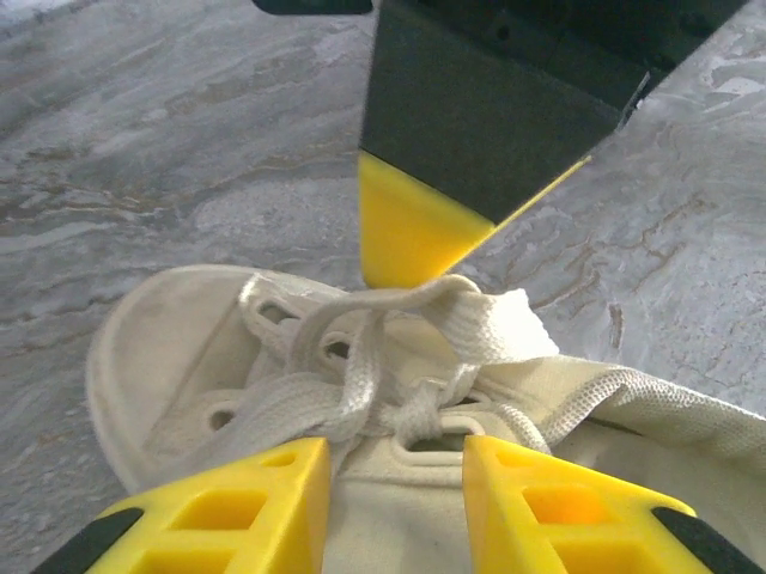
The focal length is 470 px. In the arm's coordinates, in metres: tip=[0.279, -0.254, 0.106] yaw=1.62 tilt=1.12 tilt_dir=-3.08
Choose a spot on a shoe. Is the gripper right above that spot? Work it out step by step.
Shoe: at (156, 347)
Where the gripper would land: (398, 499)
Offset right in the image ≈ -0.080 m
Offset up in the image ≈ 0.050 m
Image right, in the arm's axes = (cos(yaw), sin(yaw)) = (cos(1.62), sin(1.62)) = (-0.049, 0.999)
Image up, in the arm's axes = (-sin(yaw), cos(yaw)) = (-0.999, -0.049)
Move = offset right · image right + offset up · image up = -0.080 · (-0.049, 0.999) + 0.050 · (-0.999, -0.049) = (-0.046, -0.082) m
Goal = tip + move = (0.279, -0.254) + (-0.046, -0.082) = (0.233, -0.336) m
Length of the move = √((-0.046)² + (-0.082)²) = 0.094 m
Lined up (within 0.02 m)? 0.094 ≥ 0.02, so no
